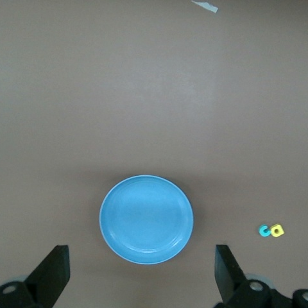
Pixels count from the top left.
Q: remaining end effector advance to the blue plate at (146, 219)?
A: In the pointing direction, the distance still to close between the jaws and the blue plate at (146, 219) is 0.371 m.
